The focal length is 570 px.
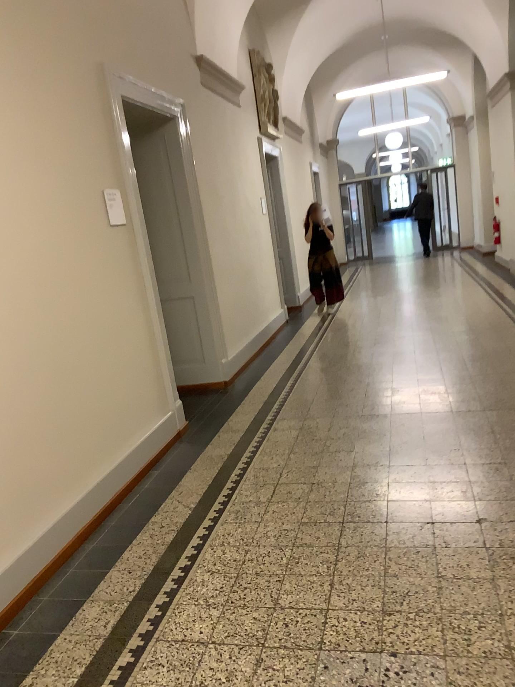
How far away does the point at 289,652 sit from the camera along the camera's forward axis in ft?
6.31

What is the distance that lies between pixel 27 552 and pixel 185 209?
10.5 ft

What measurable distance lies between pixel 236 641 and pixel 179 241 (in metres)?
3.55

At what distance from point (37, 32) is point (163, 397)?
2.31 meters

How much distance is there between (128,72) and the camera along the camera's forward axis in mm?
3910

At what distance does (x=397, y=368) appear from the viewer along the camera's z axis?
194 inches

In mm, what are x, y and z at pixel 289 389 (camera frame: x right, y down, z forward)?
(262, 400, 4793)

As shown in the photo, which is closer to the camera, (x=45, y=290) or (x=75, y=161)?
(x=45, y=290)

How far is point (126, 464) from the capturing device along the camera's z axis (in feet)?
11.0

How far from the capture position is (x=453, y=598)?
2.06 meters

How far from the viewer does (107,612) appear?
2.27 meters

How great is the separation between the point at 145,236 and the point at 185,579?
2355mm

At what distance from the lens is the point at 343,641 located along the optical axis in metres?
1.93

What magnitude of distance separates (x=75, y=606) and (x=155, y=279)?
3039 millimetres

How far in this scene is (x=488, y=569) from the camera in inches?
86.5

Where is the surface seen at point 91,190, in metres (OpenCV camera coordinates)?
(-0.98, -0.88, 3.33)

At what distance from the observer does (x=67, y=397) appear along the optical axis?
2.91 m

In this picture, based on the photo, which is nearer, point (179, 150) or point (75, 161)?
point (75, 161)

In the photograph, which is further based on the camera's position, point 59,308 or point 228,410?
point 228,410

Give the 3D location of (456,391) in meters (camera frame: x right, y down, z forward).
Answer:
(1.44, 0.37, 4.17)

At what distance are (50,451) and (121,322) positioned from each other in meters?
1.03

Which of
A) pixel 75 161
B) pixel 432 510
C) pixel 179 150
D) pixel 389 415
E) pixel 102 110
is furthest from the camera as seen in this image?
pixel 179 150

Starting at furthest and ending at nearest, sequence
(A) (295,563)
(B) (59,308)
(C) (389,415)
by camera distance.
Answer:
(C) (389,415) > (B) (59,308) > (A) (295,563)
